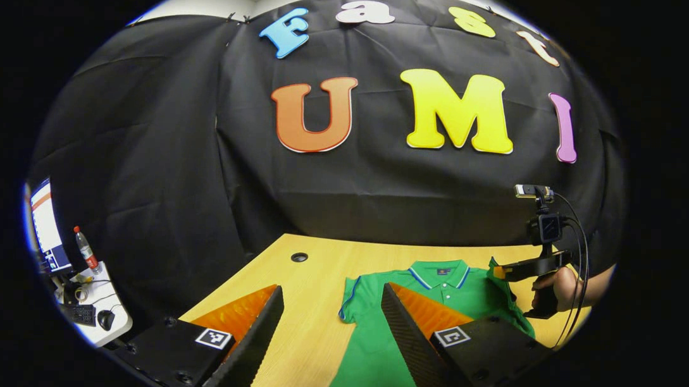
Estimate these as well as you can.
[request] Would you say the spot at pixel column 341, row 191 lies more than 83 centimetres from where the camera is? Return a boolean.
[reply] False
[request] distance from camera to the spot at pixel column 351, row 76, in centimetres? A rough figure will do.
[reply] About 55 centimetres.
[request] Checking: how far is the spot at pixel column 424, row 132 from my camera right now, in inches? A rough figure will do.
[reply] About 21 inches.
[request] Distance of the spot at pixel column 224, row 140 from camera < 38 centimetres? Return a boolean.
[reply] False
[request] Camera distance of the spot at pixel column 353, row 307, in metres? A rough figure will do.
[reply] About 0.35 metres.
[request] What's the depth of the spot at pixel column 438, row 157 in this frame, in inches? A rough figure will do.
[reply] About 21 inches.
